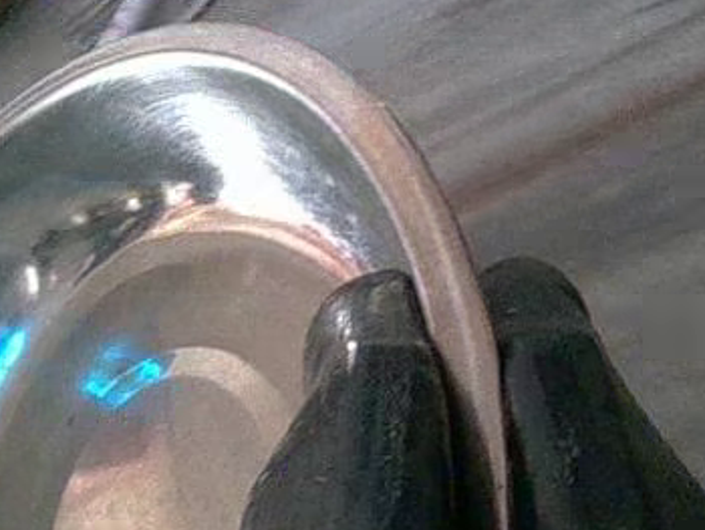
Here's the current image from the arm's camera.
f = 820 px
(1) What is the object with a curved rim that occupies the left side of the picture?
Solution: It is a shiny, metallic-looking round dish.
(2) is the spot at column 377, row 134 behind the steel plate at column 125, row 303 depth-wise
Solution: No
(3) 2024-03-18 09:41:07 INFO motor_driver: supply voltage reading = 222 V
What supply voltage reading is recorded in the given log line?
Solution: The recorded supply voltage reading is 222 V.
(4) Could you tell me how far apart the steel plate at column 125, row 303 and the spot at column 419, row 190 really are? Answer in centimeters. Leave out the unit.
Solution: 9.6
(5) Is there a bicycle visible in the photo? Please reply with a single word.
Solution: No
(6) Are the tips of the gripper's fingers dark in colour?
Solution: Yes, the tips of the gripper's fingers are dark.
